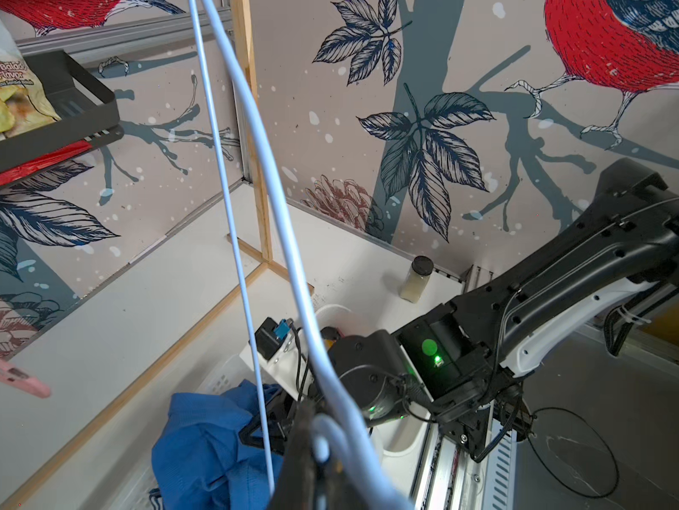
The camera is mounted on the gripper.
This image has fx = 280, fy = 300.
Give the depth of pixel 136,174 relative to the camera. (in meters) 0.637 m, roughly.
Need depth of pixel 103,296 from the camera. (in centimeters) Around 58.2 cm.
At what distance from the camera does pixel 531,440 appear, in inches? 20.8 in or so.
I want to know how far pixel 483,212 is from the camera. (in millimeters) Somewhere near 695 mm.
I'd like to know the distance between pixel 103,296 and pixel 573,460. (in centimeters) About 93.4 cm, straight-line.
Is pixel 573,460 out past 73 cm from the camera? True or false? False.
